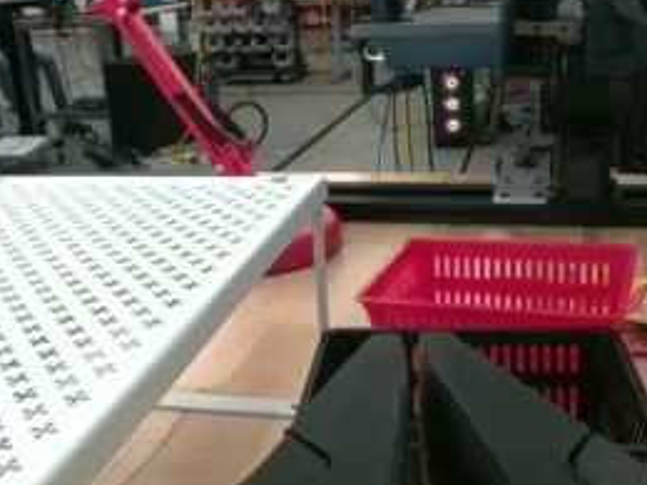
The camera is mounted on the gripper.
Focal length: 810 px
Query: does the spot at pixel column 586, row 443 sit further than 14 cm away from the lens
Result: No
